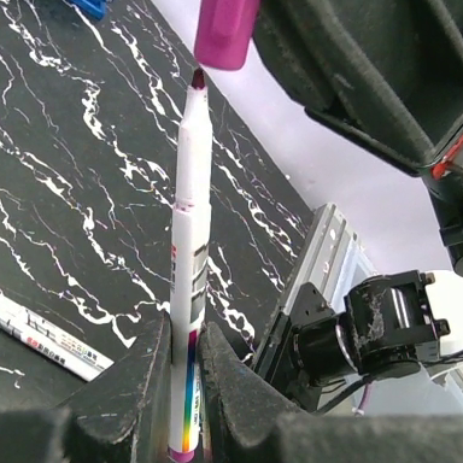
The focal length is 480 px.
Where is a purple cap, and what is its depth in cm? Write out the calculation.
Location: (229, 22)
Edge pixels: (199, 19), (254, 27)
Apparent span = √((254 − 199)² + (27 − 19)²) = 56 px
True span ≈ 1.1 cm
Distance from the camera = focal length × true span ÷ apparent span = 480 × 1.1 ÷ 56 = 9.4 cm
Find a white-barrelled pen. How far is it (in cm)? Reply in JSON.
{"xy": [189, 211], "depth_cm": 11.8}
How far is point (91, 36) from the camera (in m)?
0.475
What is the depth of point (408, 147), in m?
0.124
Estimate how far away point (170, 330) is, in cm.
13.9
